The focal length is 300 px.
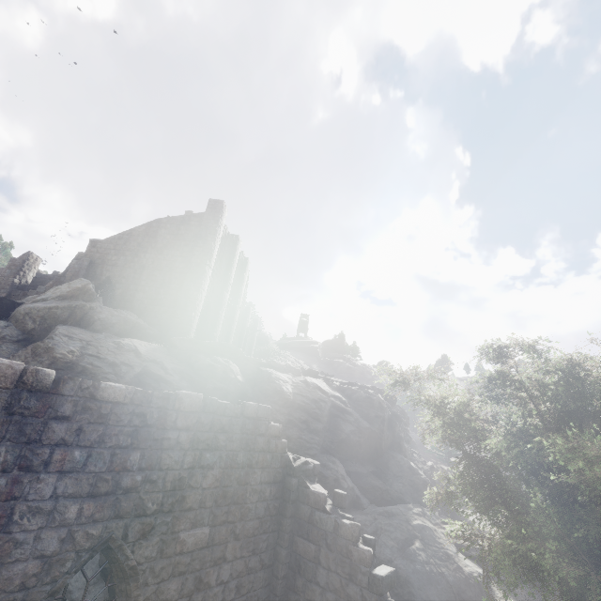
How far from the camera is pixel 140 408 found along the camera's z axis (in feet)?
21.1

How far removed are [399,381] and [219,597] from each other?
812 cm

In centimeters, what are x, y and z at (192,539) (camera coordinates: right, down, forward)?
(-247, 544, 684)

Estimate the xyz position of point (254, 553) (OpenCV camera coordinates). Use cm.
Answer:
(-124, 689, 818)

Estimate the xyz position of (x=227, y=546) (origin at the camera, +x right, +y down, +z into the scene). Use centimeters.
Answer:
(-183, 619, 757)

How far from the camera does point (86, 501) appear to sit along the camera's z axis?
5.56 metres

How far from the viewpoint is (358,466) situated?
62.0 ft

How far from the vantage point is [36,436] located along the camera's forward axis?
515 centimetres

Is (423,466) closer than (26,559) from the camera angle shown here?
No

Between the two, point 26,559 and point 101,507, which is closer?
point 26,559

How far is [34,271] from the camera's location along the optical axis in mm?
24922

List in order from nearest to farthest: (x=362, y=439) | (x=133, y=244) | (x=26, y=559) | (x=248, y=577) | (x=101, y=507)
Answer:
(x=26, y=559), (x=101, y=507), (x=248, y=577), (x=362, y=439), (x=133, y=244)

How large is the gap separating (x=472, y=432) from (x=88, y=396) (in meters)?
11.0

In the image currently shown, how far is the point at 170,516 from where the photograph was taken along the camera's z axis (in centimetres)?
661

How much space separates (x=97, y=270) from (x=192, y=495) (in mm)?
22648

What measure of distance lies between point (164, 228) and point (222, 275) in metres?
6.11

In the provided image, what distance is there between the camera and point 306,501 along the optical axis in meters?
9.02

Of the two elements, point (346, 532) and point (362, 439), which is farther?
point (362, 439)

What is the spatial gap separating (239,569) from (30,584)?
467cm

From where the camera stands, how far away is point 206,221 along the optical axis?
24.6 metres

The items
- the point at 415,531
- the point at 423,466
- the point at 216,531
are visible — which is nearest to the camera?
the point at 216,531

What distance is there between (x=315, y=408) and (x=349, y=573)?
10.1 m

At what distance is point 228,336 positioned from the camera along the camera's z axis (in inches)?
1205
